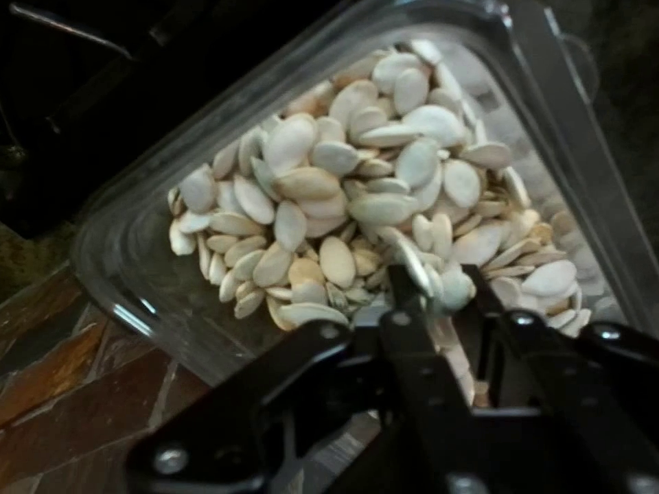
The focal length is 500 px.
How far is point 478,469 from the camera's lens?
71mm

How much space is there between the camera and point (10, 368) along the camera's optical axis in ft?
1.142

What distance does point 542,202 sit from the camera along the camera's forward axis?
0.172 metres

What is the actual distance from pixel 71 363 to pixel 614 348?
27.8 cm

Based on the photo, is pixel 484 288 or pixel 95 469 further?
pixel 95 469

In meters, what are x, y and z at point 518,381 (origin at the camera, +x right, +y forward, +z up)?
(0.042, 0.112, -0.030)

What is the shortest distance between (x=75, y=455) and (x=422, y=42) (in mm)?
214

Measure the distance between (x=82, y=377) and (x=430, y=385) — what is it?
0.233 meters

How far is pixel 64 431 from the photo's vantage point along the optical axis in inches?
9.45

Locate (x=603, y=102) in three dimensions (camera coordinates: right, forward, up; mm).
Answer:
(100, 182, 53)

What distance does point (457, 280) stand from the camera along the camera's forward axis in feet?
0.518

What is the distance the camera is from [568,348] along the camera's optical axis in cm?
11.9

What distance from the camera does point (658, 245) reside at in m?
0.221

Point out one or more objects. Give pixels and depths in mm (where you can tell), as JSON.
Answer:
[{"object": "popcorn", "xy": [307, 184], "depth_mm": 149}, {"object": "transparent bowl", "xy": [592, 171]}]

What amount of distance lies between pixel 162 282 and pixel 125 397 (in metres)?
0.098

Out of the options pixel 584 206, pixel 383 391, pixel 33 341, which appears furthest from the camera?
pixel 33 341

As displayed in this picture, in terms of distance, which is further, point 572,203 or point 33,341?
point 33,341

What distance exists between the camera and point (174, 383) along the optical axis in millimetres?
216
